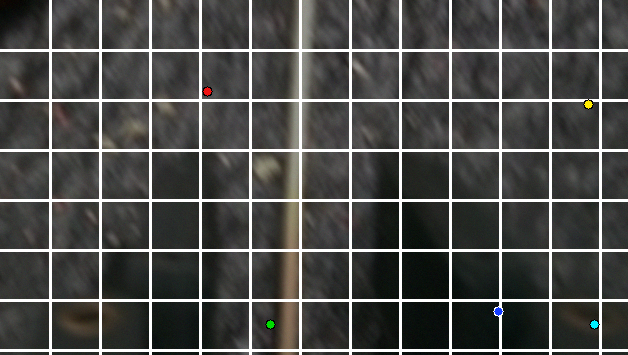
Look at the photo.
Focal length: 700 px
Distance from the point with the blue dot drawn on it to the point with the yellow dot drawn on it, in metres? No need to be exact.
0.07 metres
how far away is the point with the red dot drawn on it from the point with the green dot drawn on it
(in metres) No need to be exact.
0.05 metres
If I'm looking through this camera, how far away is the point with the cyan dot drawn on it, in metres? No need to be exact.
0.07 metres
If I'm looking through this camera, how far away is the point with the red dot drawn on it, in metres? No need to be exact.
0.13 metres
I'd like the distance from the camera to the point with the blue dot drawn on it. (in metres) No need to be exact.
0.07 metres
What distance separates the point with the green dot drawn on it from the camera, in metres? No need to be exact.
0.12 metres
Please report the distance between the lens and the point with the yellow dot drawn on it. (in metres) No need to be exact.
0.13 metres
